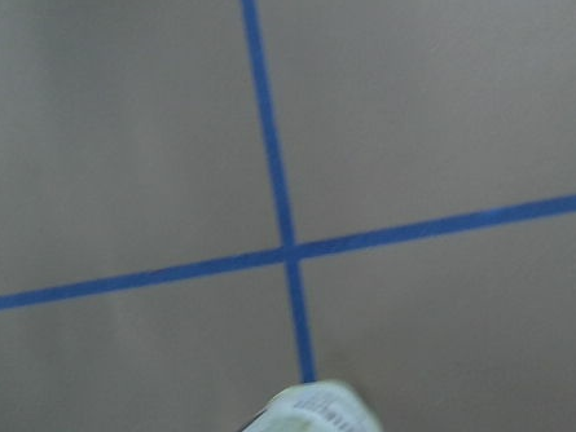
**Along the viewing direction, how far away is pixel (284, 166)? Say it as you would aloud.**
Thirty-eight centimetres

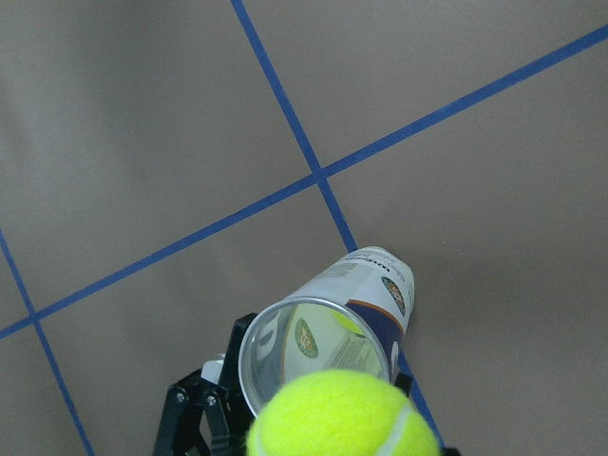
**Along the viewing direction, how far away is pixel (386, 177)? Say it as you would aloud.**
Forty centimetres

